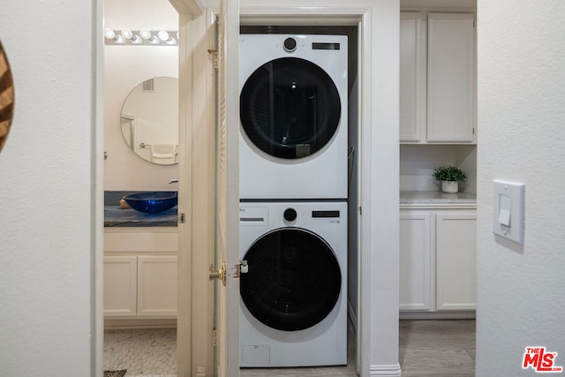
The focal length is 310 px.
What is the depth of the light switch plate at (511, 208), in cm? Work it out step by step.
Endpoints: (509, 181), (509, 240)
True span ~ 10.9 cm
Apparent span = 240 - 181 = 59 px
Depth = focal length * true span / apparent span = 310 * 10.9 / 59 = 57.3 cm
